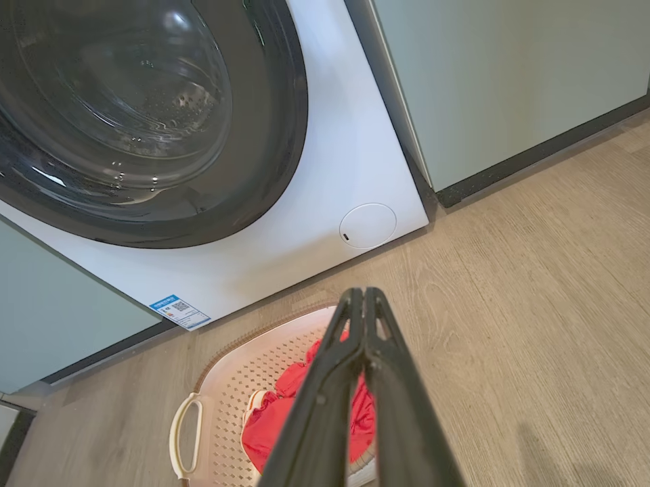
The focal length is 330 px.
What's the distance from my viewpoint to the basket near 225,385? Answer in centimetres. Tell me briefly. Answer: Measured from the camera, the basket near 225,385 is 54.0 centimetres away.
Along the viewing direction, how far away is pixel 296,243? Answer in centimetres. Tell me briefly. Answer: Pixel 296,243 sits 66.0 centimetres from the camera.
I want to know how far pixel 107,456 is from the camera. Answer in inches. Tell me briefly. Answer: The distance from the camera to pixel 107,456 is 29.3 inches.
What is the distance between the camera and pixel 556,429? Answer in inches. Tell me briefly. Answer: The distance from the camera to pixel 556,429 is 15.0 inches.
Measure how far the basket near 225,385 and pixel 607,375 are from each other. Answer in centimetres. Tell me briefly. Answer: The estimated distance from pixel 607,375 to the basket near 225,385 is 54.1 centimetres.
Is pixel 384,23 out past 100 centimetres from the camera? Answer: no
